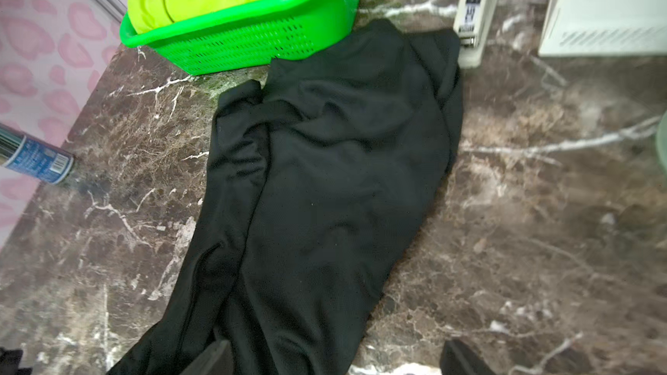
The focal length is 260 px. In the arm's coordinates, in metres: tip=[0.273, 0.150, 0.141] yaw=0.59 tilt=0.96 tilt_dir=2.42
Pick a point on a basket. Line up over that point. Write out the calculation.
Basket: pixel (285, 26)
Going straight down, the gripper lands at: (390, 350)
Gap right in the picture ≈ -0.080 m
Gap up in the picture ≈ 0.312 m
Picture right, in the arm's axes = (cos(yaw), sin(yaw)) = (cos(0.59), sin(0.59)) = (0.831, 0.556)
Picture up, in the arm's axes = (-sin(yaw), cos(yaw)) = (-0.556, 0.831)
Move = gap right * picture right + gap up * picture up = -0.080 * (0.831, 0.556) + 0.312 * (-0.556, 0.831) = (-0.240, 0.215) m
Target = tip + move = (0.273, 0.150) + (-0.240, 0.215) = (0.033, 0.365) m
Distance to move = sqrt((-0.240)^2 + 0.215^2) = 0.322 m
Already lined up (within 0.02 m)? 0.322 >= 0.02, so no
